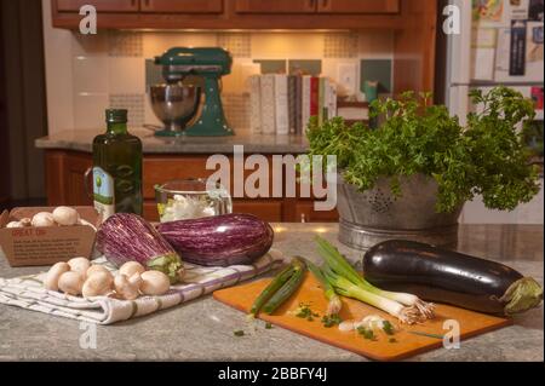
Work out how far the dark purple eggplant @ [449, 277] is from the camera's viewpoint.
=> approximately 5.7 ft
Compute the depth of the olive oil bottle in camera coordinates.
=> approximately 6.8 ft
The purple striped eggplant @ [219, 238]: less than 9.5 ft from camera?
=> yes
Guess how far the teal stand mixer is from the lens.
=> approximately 12.5 ft
Which is nearer in depth, pixel [369, 217] or pixel [58, 318]?
=> pixel [58, 318]
Compute the depth of the parsley bunch in camera coordinates.
=> approximately 6.4 ft
Give me the range from the camera to pixel [290, 282].
=> approximately 6.0 ft
